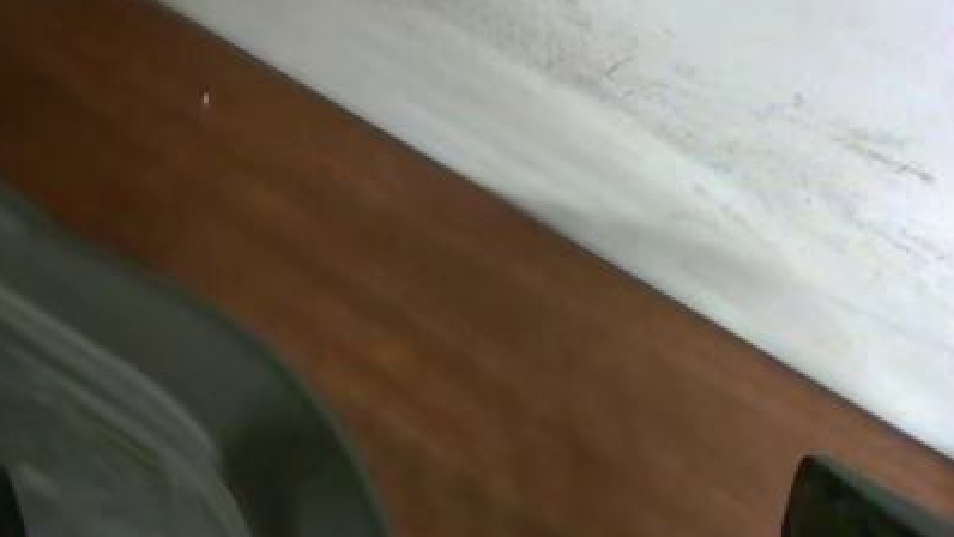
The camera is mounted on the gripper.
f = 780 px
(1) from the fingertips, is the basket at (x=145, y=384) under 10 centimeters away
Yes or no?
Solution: yes
